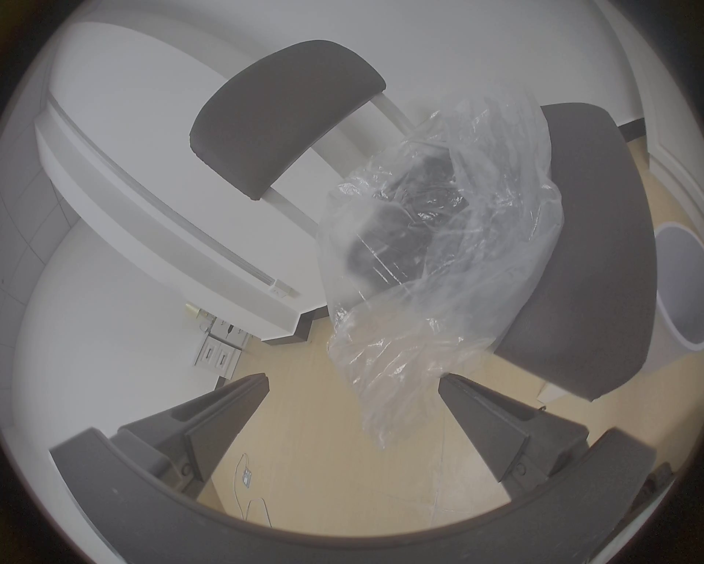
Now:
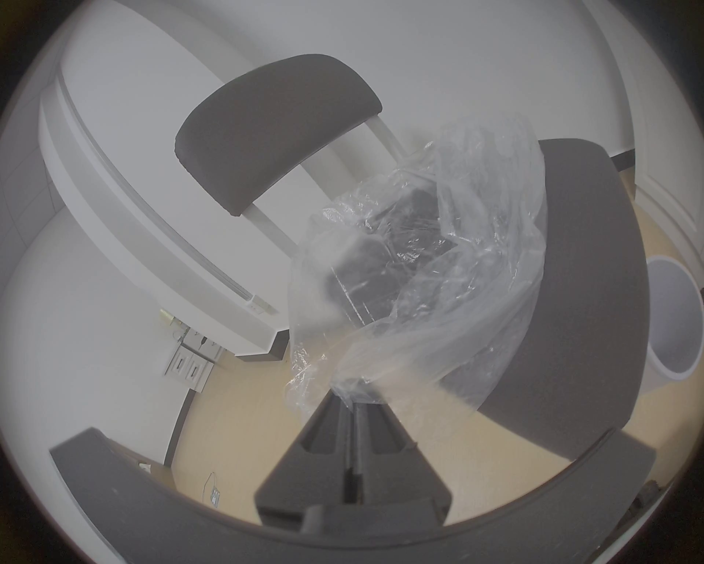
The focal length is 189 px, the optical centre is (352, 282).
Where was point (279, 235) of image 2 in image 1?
[299, 214]
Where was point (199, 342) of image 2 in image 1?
[226, 330]
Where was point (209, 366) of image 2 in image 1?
[237, 353]
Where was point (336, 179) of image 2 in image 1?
[347, 158]
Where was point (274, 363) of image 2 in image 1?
[299, 344]
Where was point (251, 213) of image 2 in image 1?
[270, 196]
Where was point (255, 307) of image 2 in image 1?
[278, 291]
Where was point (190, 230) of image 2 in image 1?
[209, 222]
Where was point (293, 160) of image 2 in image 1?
[306, 141]
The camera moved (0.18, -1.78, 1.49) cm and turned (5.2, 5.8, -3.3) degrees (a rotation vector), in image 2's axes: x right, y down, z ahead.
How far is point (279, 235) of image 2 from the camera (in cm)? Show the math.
Match in image 1: (299, 214)
Lens distortion: small
Corrected for the turn = (299, 214) rotated by (-5.2, -5.8, 3.3) degrees = (283, 227)
Disparity in y = 227 - 235 = -8 px, too small to triangulate
Depth ≈ 28.7 cm
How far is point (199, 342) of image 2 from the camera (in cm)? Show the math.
Match in image 1: (226, 330)
Lens distortion: too large to triangulate
Depth ≈ 158.1 cm
